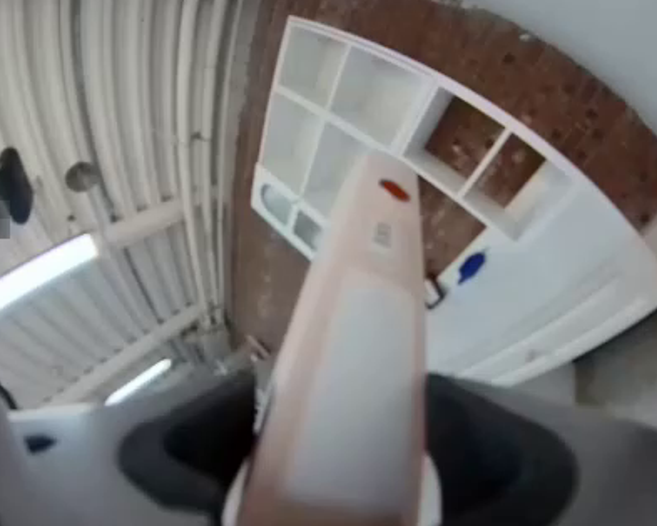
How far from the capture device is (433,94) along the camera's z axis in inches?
24.26

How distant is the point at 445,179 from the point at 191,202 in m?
1.819

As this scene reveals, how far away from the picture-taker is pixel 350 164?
1.192 m

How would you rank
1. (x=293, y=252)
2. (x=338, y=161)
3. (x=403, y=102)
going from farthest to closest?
(x=293, y=252)
(x=338, y=161)
(x=403, y=102)

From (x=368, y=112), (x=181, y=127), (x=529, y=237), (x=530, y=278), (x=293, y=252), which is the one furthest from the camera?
(x=293, y=252)

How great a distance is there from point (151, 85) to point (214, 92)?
1.662 feet

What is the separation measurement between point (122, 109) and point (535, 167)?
2.348 metres

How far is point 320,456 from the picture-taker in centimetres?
6.4

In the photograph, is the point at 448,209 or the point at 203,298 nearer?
the point at 448,209

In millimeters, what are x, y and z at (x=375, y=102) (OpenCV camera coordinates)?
(196, -683, 955)

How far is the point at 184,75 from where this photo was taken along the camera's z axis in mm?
1100

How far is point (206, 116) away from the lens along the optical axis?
1.405 metres

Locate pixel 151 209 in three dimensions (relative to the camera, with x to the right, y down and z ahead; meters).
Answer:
(-1.551, -0.460, 1.936)

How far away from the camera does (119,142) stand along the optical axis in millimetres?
1377

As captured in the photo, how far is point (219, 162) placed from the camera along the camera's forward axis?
1827 mm

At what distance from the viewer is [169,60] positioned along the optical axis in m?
1.208

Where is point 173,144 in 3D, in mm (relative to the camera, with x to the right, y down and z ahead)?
(-1213, -915, 1684)

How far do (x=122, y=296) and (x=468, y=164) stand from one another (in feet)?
10.921

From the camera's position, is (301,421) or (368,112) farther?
(368,112)

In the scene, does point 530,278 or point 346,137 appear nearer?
point 530,278

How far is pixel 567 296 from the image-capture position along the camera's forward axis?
348 mm

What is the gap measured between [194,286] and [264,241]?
1.682m

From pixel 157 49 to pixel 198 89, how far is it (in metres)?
0.388
